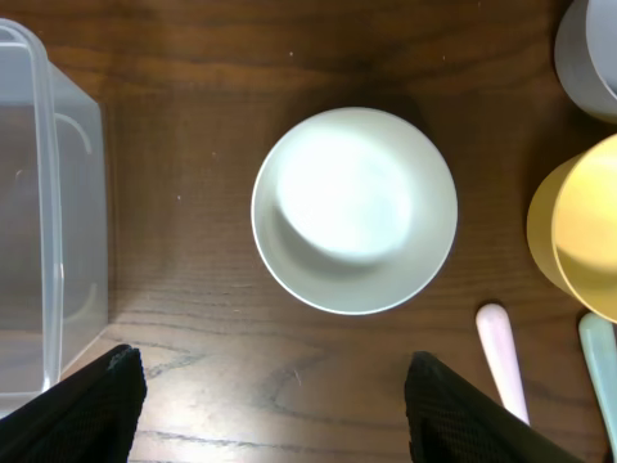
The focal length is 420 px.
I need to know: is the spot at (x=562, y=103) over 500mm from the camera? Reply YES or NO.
NO.

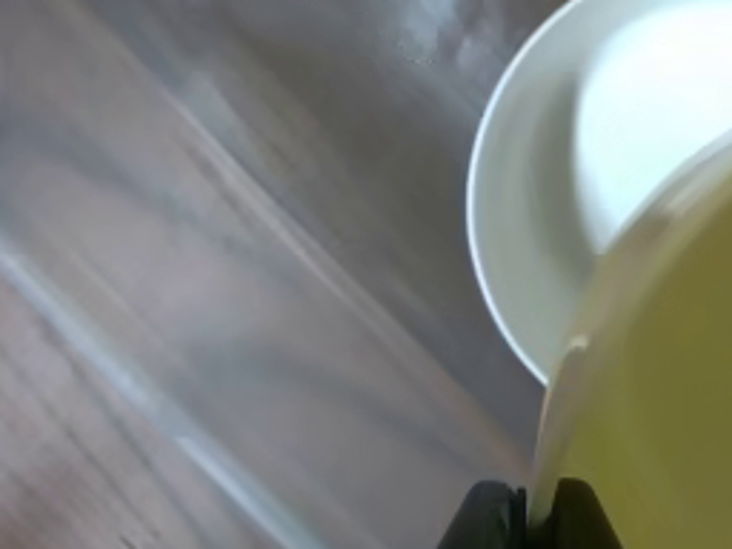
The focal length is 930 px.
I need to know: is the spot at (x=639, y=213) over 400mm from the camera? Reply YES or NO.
NO.

